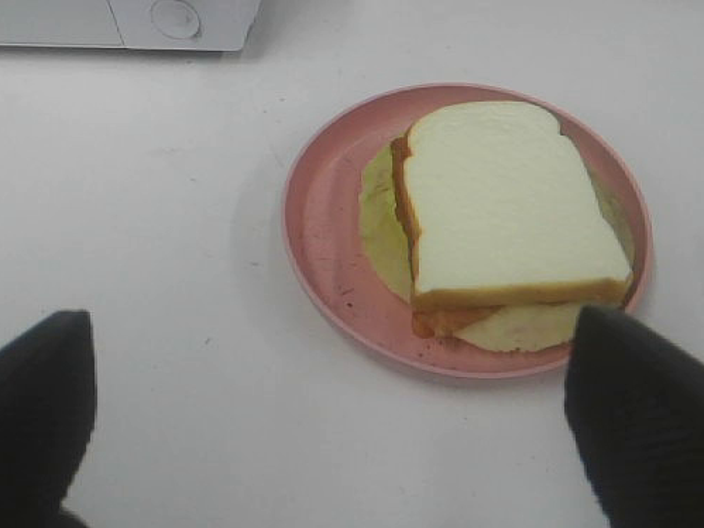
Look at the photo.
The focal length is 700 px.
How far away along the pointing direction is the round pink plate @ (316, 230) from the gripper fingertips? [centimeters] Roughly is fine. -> About 29 centimeters.
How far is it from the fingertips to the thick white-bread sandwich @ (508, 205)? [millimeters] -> It measures 278 millimeters.
